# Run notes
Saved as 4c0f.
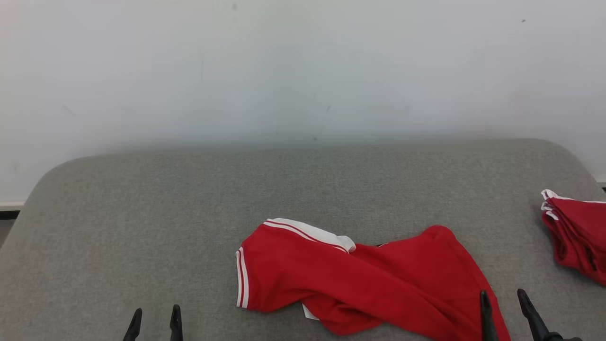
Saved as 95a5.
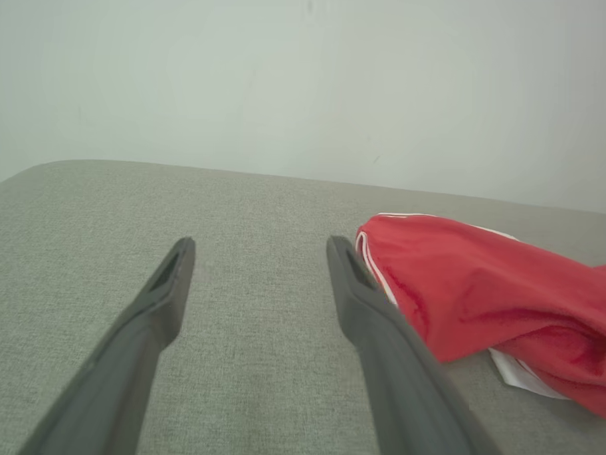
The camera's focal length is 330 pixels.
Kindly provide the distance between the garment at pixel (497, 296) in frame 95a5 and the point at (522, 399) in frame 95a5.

7.4 cm

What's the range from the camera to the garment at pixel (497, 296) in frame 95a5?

22.2 cm

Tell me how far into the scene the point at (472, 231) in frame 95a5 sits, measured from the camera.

27.2 cm

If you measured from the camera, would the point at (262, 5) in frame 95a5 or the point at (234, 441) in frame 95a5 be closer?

The point at (234, 441) in frame 95a5

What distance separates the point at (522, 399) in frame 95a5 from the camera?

22.7 cm

